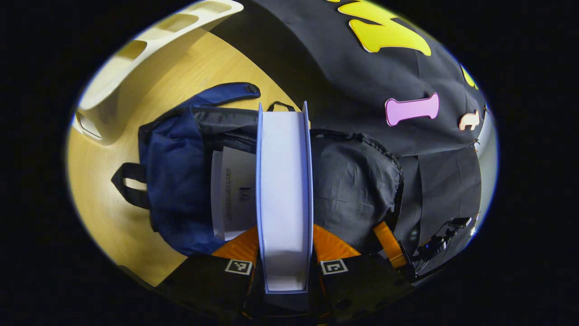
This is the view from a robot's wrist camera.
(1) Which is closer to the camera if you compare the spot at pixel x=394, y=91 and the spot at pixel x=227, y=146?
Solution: Out of the spot at pixel x=394, y=91 and the spot at pixel x=227, y=146, closest to the camera is the spot at pixel x=227, y=146.
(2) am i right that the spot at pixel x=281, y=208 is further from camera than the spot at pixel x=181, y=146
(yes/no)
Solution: No.
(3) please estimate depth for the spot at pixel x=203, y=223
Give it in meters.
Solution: The spot at pixel x=203, y=223 is at a depth of 0.183 meters.
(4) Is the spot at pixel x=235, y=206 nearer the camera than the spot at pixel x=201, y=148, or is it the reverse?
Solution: Between the spot at pixel x=235, y=206 and the spot at pixel x=201, y=148, the lens is nearest to the spot at pixel x=201, y=148.
